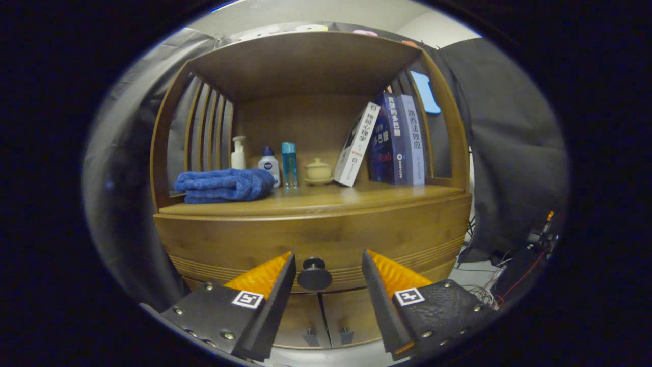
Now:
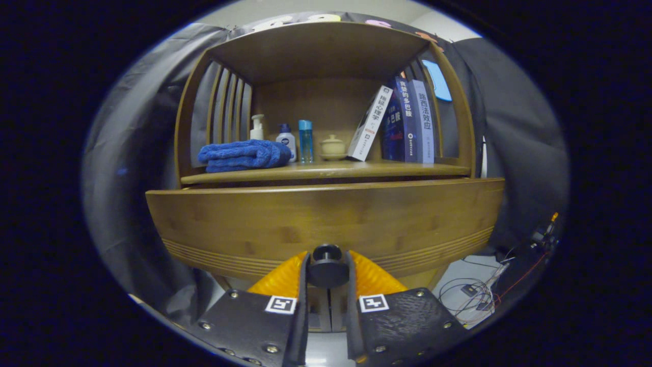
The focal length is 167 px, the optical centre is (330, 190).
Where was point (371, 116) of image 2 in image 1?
[358, 138]
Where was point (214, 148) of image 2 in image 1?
[192, 176]
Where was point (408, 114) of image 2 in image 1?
[397, 133]
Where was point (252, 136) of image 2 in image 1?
[233, 160]
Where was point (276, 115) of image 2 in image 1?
[259, 136]
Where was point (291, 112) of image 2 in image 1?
[274, 132]
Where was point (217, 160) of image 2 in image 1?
[195, 191]
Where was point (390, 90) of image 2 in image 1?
[377, 108]
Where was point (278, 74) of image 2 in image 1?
[260, 90]
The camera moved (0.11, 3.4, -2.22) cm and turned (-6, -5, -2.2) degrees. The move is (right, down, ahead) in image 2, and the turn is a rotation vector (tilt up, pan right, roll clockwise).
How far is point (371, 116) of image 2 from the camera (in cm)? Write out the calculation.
In image 1: (358, 138)
Lens distortion: too large to triangulate
Estimated depth: about 37.3 cm
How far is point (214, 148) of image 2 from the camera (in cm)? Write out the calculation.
In image 1: (192, 176)
Lens distortion: too large to triangulate
Estimated depth: about 27.1 cm
